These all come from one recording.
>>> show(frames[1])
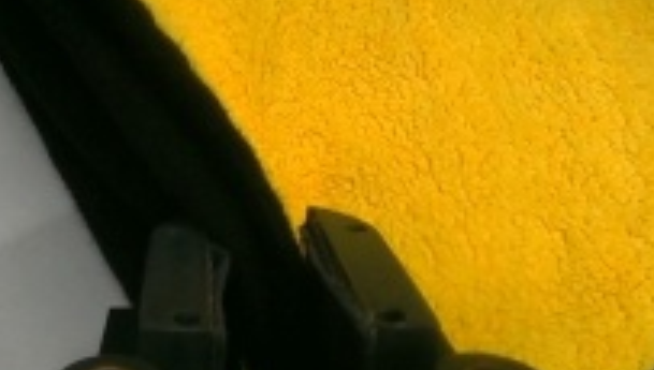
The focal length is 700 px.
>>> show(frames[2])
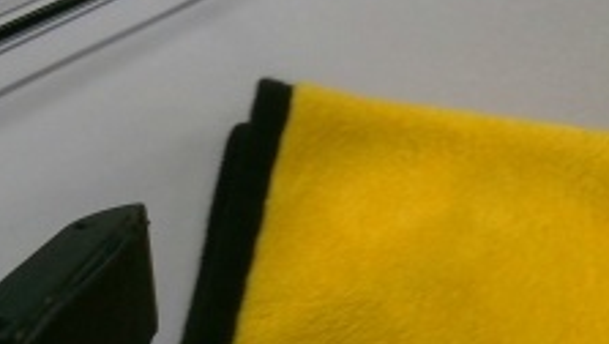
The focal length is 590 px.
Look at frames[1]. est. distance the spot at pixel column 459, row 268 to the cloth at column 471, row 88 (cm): 5.0
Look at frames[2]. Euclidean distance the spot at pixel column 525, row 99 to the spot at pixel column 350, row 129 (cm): 7.8
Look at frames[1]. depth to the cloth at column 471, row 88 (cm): 17.9
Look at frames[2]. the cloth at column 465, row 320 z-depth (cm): 14.9
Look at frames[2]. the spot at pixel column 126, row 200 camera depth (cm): 18.3
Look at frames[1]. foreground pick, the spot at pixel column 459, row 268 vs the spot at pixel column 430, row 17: spot at pixel column 459, row 268
